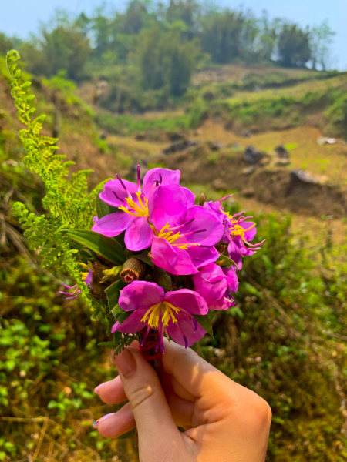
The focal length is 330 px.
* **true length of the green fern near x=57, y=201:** 0.194m
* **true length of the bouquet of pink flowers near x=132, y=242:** 0.194m
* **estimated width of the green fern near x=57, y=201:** 0.060m
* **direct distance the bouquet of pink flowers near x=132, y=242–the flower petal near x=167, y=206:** 0.029m
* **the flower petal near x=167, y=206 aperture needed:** 0.022m
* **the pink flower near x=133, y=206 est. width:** 0.055m
